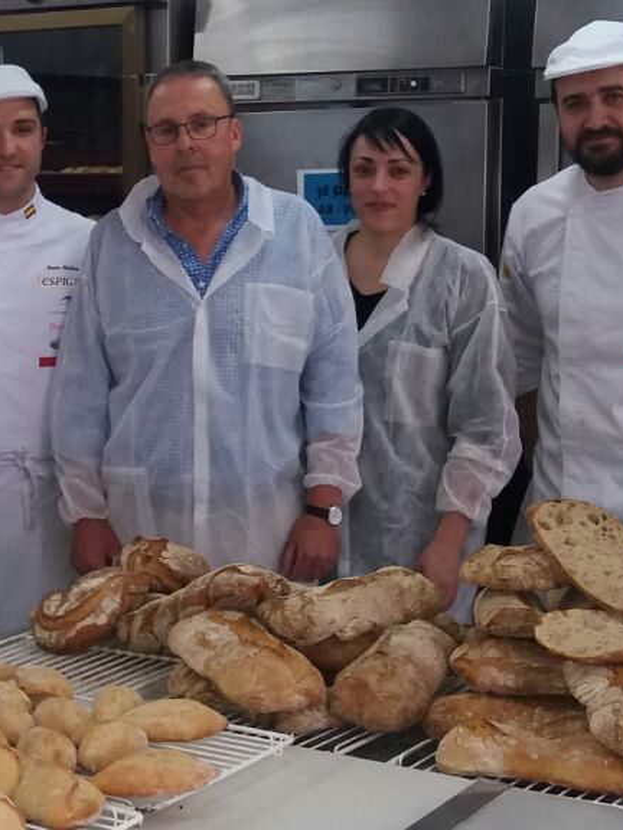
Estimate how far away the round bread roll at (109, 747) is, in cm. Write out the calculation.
Edges: (78, 761), (143, 730)
Real size ≈ 6.4 cm
Size in the image = √((143 - 78)² + (761 - 730)²) = 72 px
Focal length ≈ 1460 px
Depth = focal length × real size / size in the image = 1460 × 6.4 / 72 = 129.8 cm
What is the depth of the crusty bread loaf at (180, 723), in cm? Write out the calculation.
Edges: (123, 718), (226, 719)
Real size ≈ 9.7 cm
Size in the image = √((226 - 123)² + (719 - 718)²) = 103 px
Depth = focal length × real size / size in the image = 1460 × 9.7 / 103 = 137.5 cm
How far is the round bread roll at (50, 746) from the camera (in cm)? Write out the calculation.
Edges: (17, 742), (77, 754)
Real size ≈ 5.4 cm
Size in the image = √((77 - 17)² + (754 - 742)²) = 61 px
Depth = focal length × real size / size in the image = 1460 × 5.4 / 61 = 129.2 cm
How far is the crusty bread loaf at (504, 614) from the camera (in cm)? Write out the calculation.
Edges: (473, 607), (543, 614)
Real size ≈ 7.2 cm
Size in the image = √((543 - 473)² + (614 - 607)²) = 70 px
Depth = focal length × real size / size in the image = 1460 × 7.2 / 70 = 150.2 cm
